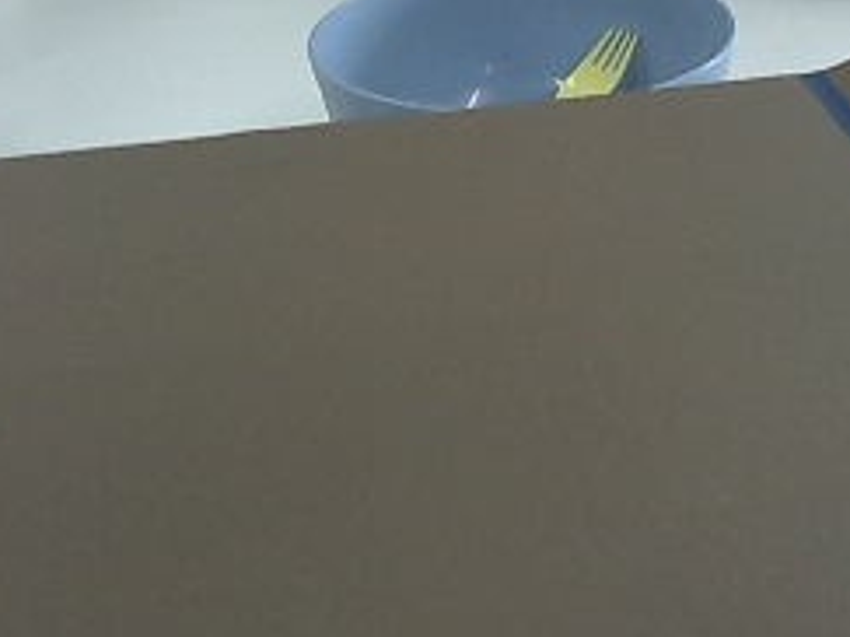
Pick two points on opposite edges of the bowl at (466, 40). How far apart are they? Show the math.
Real span ~ 19.7 cm
Opposite edges: (308, 53), (729, 11)
Span in pixels = sqrt((729 - 308)**2 + (53 - 11)**2) = 423 px
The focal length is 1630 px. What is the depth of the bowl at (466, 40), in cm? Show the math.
Depth = focal length * real span / span in pixels = 1630 * 19.7 / 423 = 75.9 cm
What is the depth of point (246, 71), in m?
0.971
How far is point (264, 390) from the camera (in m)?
0.469
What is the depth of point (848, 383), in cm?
46.0
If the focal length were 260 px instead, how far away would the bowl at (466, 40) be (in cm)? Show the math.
Depth = focal length * real span / span in pixels = 260 * 19.7 / 423 = 12.1 cm
